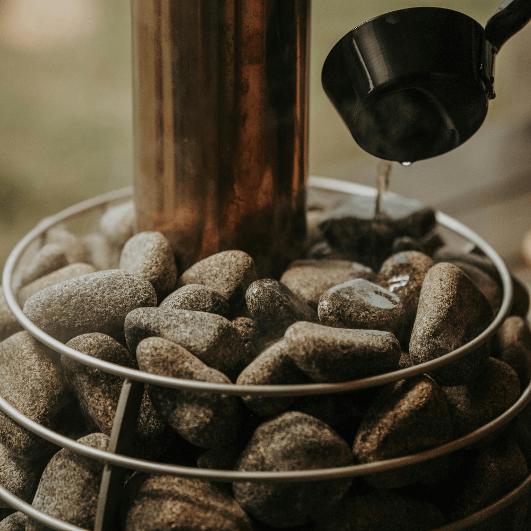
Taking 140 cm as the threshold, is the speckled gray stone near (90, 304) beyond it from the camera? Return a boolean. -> False
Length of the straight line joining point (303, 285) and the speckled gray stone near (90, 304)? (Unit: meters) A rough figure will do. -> Estimated: 0.18 m.
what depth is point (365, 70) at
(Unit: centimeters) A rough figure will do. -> Somewhere near 63 cm.
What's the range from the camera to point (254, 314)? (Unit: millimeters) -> The camera is 658 mm from point (254, 314).
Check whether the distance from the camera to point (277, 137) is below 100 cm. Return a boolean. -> True
